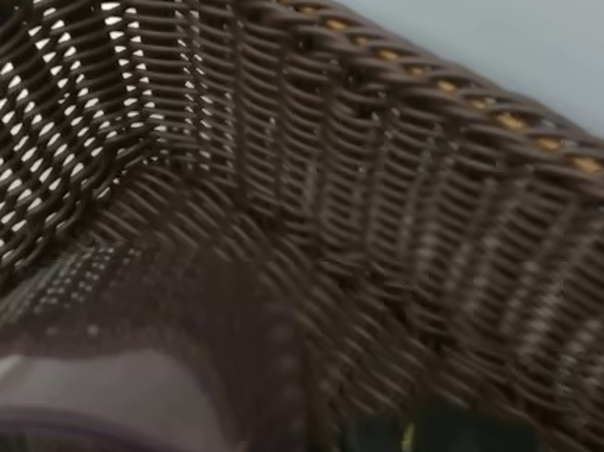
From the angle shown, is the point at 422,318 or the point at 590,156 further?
the point at 422,318

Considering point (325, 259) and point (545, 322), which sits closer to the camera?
point (545, 322)

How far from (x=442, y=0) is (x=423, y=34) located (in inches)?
0.81

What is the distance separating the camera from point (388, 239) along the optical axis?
0.998 ft

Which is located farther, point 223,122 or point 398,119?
point 223,122

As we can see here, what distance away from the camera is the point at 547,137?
232 millimetres

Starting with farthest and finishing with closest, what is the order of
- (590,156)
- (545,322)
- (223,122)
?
(223,122) → (545,322) → (590,156)

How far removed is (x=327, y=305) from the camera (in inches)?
12.69

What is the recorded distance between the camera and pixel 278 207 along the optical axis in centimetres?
33.3

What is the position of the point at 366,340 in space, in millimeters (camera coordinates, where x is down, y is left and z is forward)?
(43, -24, 316)

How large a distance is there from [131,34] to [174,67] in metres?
0.020

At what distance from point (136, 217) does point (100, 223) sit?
1.5cm

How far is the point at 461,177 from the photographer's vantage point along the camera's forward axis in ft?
0.850

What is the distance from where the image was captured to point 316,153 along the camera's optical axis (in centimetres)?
29.8

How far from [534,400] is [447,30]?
13.9 cm

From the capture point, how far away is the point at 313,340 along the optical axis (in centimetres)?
31.7

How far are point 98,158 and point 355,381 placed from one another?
0.135 meters

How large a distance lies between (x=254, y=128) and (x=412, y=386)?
11.1 centimetres

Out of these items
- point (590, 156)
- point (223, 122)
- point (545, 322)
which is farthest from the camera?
point (223, 122)

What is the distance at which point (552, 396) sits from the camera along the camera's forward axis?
29.5 centimetres

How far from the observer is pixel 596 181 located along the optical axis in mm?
225

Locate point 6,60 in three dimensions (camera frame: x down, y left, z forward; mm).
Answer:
(-57, 101, 295)

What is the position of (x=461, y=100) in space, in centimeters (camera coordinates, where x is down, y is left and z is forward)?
(-3.5, -4.4, 23.9)
